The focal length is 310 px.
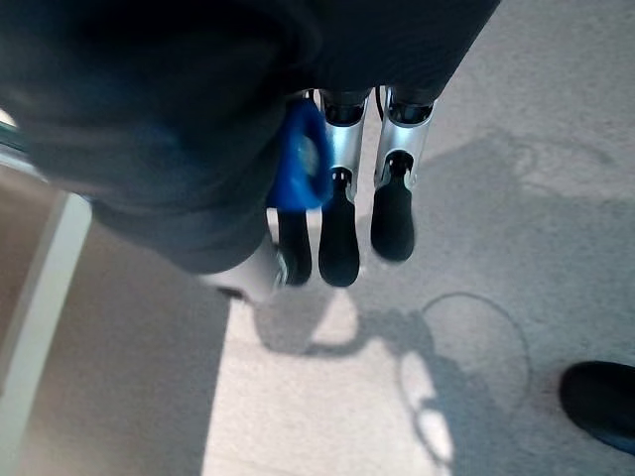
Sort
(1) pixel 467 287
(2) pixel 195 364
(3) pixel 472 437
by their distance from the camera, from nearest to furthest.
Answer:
1. (3) pixel 472 437
2. (1) pixel 467 287
3. (2) pixel 195 364

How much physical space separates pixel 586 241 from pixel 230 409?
1.606ft

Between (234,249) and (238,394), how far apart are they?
39.5 centimetres

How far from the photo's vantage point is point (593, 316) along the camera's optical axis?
34.5 centimetres

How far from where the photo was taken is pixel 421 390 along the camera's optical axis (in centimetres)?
37.3

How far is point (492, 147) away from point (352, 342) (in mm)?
326

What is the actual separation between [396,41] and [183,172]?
0.176 ft

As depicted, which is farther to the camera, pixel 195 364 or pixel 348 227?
pixel 195 364

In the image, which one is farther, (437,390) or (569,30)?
(569,30)

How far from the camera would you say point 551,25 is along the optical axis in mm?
451

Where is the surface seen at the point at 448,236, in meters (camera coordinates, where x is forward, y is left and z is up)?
(0.415, -0.192, 0.022)

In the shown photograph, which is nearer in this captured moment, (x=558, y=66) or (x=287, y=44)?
(x=287, y=44)

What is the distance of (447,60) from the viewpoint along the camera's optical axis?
0.077 metres

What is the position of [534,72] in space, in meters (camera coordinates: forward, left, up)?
(0.440, -0.324, 0.254)

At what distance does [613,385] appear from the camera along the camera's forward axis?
31.3 cm

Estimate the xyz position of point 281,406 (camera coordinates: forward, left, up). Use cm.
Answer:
(41.0, 2.9, -20.0)

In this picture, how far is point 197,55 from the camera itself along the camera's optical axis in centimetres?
5.1

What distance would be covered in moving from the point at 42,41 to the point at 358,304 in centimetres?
40.9

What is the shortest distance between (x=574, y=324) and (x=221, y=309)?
443 millimetres

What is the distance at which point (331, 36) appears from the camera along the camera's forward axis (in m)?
0.064

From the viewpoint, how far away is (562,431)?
328 mm

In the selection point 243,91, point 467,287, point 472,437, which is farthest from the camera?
point 467,287

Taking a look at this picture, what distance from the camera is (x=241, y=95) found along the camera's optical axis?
0.060 m
